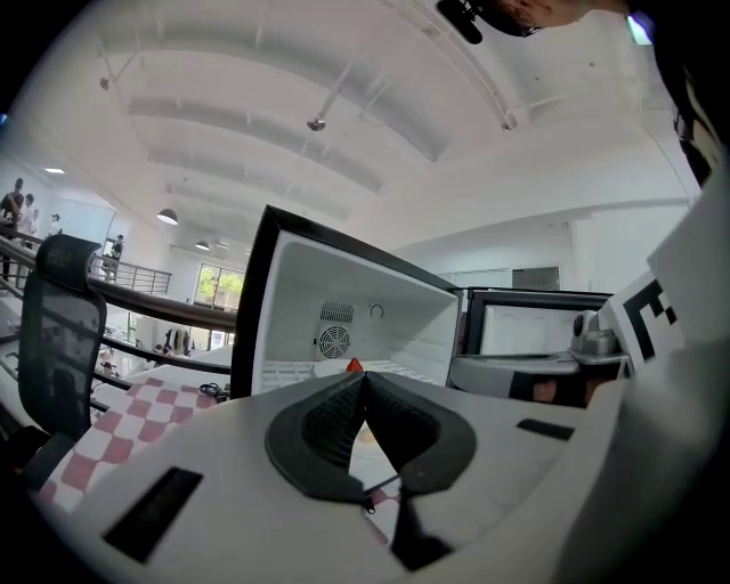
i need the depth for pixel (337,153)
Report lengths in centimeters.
Close to 252.9 centimeters.
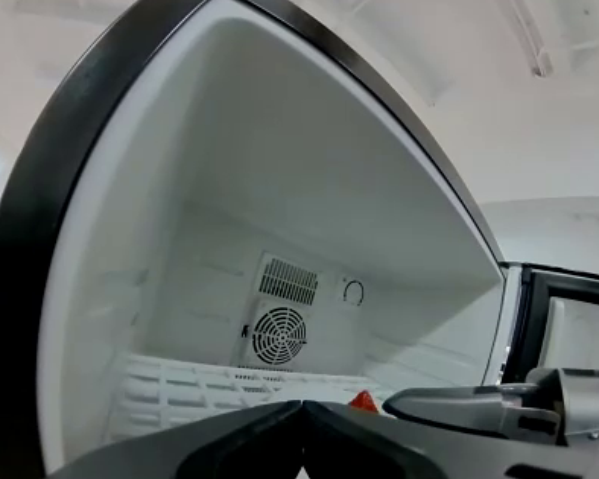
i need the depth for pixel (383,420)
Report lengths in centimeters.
Close to 6.5 centimeters.
